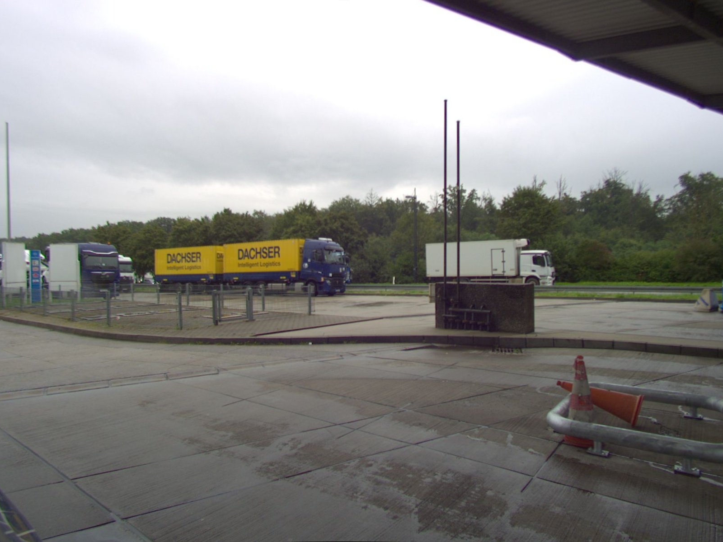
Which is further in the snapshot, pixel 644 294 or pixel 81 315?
pixel 644 294

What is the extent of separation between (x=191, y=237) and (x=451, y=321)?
5780cm

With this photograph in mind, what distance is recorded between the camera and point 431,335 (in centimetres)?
959

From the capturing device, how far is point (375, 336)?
959cm

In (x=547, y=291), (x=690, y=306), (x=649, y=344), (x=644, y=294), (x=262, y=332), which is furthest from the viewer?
(x=547, y=291)

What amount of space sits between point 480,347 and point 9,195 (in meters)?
27.5

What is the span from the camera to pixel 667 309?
17.8 m

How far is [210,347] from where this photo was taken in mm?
9478

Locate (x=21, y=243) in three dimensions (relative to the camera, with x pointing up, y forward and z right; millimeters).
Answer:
(1280, 21311, -16464)

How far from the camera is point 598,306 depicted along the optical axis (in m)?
19.6

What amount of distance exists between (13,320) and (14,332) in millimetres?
3296

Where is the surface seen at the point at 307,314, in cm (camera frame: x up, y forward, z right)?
(-134, 1447, -174)

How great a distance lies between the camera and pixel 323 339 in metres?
9.48

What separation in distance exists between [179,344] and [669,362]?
9.27 metres

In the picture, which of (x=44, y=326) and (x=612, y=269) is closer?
(x=44, y=326)

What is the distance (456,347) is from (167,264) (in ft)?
116

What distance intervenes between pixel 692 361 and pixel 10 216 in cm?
3063

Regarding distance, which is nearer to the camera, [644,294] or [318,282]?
[644,294]

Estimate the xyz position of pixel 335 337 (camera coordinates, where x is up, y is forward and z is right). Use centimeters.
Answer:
(-138, 960, -56)

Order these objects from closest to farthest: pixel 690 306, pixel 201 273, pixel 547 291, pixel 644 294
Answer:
pixel 690 306 → pixel 644 294 → pixel 547 291 → pixel 201 273

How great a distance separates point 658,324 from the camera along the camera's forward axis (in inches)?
504

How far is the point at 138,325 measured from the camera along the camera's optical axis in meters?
12.2

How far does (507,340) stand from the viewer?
9.19m
